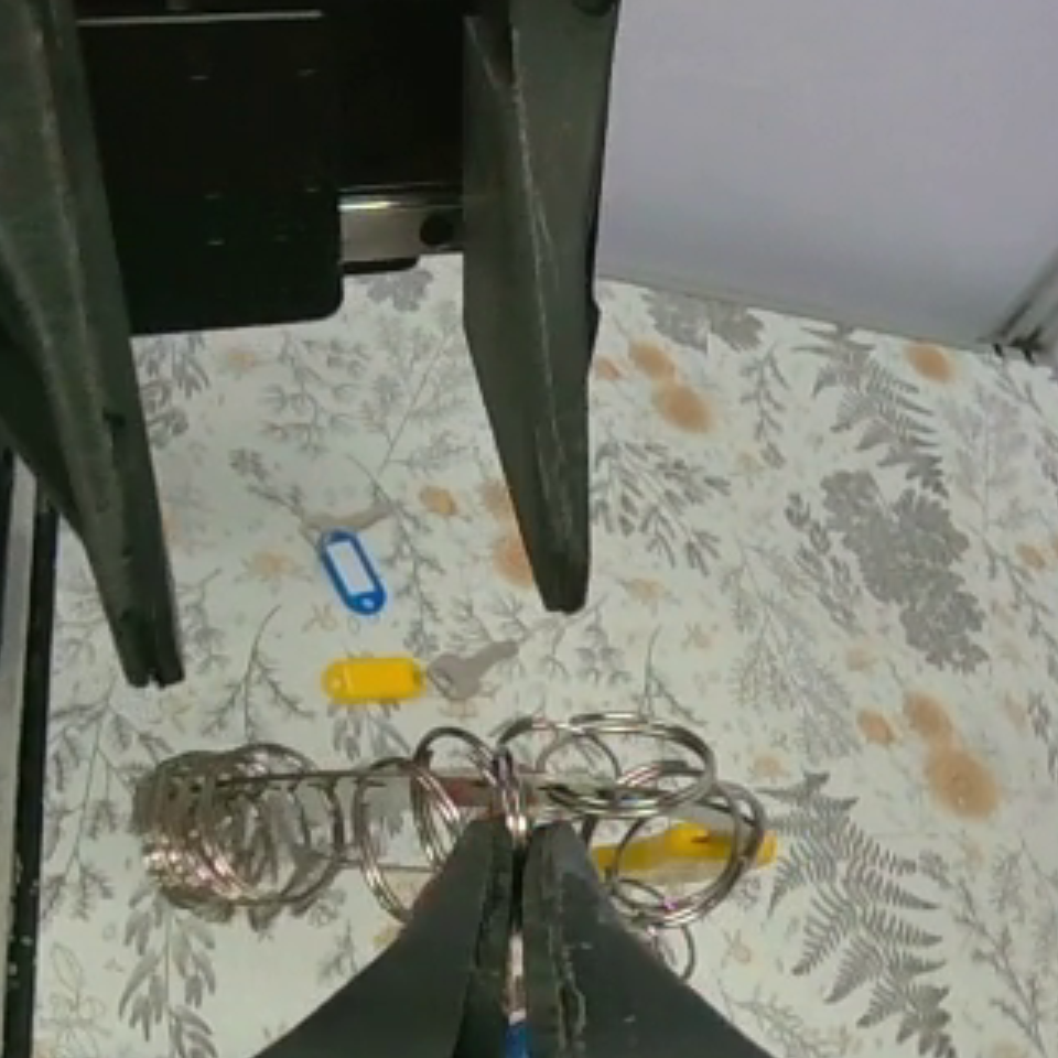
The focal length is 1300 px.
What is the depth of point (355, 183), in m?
0.204
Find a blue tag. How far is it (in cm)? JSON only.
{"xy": [355, 573], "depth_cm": 63.1}
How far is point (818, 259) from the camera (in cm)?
94.4
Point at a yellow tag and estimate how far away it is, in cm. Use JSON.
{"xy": [381, 679], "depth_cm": 60.1}
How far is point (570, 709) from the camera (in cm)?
63.5
